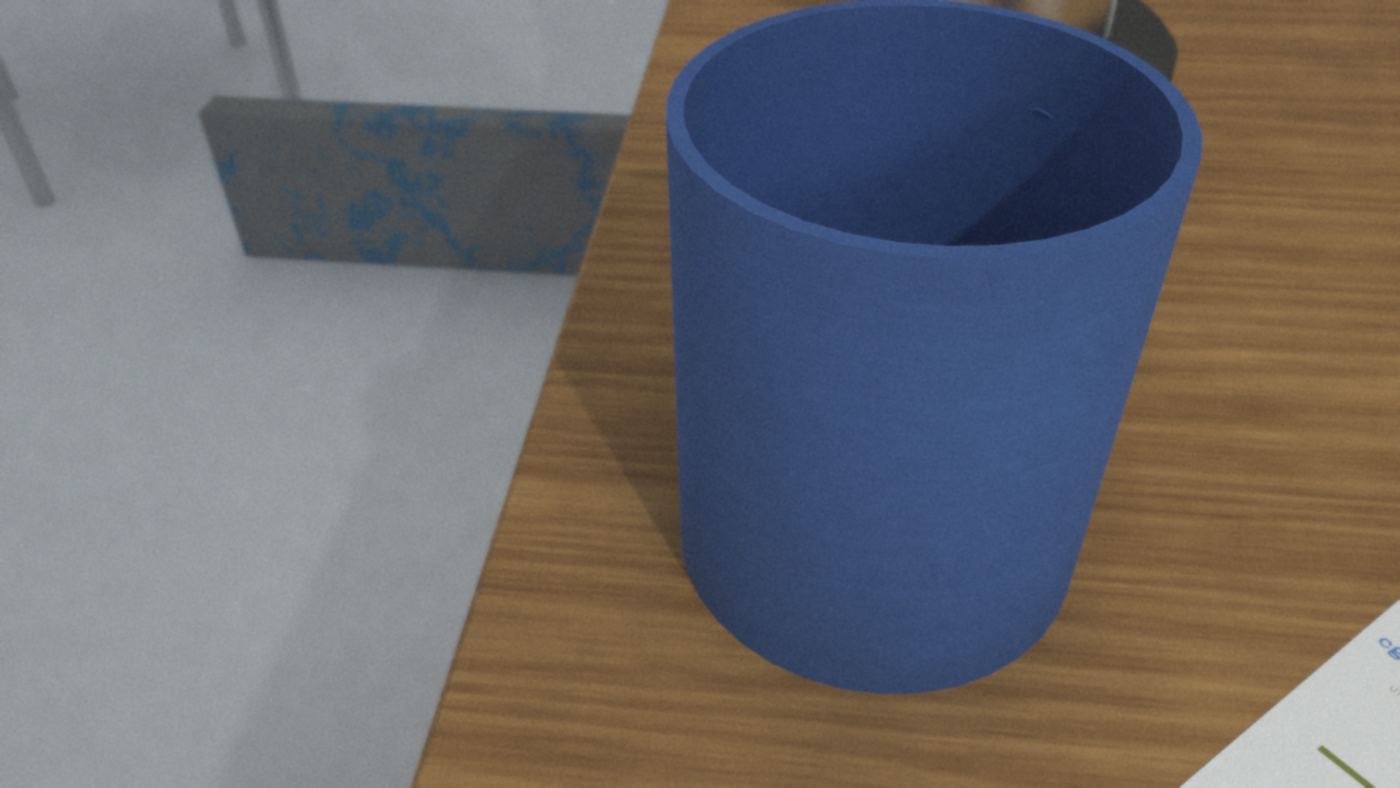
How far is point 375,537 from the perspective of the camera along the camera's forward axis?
1216 mm

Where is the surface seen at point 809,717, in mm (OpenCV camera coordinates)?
(21, 63, 229)

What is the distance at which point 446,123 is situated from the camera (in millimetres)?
1421

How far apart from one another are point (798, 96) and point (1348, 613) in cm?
15.8

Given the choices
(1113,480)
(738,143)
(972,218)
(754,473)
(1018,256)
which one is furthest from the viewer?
(1113,480)

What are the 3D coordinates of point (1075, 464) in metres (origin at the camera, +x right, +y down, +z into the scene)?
(0.065, 0.012, 0.203)

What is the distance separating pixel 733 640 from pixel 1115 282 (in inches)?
4.38

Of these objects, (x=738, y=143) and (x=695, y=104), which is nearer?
(x=695, y=104)

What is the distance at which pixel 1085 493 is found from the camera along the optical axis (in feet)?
0.704

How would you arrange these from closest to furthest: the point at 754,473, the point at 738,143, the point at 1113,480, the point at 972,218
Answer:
1. the point at 754,473
2. the point at 738,143
3. the point at 972,218
4. the point at 1113,480

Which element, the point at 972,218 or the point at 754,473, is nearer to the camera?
the point at 754,473

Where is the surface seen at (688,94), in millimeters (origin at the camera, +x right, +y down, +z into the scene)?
(-2, -52, 202)

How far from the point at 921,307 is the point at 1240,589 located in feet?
0.426

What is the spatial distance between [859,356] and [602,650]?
0.098 metres

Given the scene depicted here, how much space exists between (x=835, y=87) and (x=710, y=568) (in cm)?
10.1

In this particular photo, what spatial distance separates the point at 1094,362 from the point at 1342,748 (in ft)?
0.332

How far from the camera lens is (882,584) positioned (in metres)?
0.211

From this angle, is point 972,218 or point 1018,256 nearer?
point 1018,256

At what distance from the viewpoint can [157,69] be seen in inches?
79.70

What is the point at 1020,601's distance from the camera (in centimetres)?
22.3

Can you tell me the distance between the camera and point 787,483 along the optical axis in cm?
20.3

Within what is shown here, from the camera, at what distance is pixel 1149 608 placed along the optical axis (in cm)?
24.8

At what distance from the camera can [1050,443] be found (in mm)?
193
